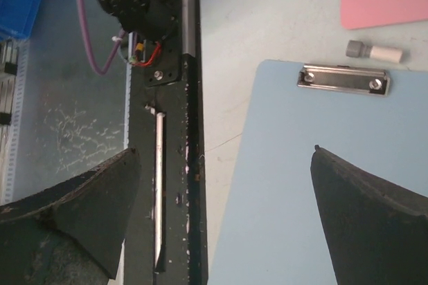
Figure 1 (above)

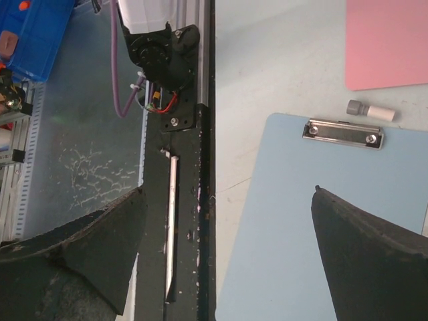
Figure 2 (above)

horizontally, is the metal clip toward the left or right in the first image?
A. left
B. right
B
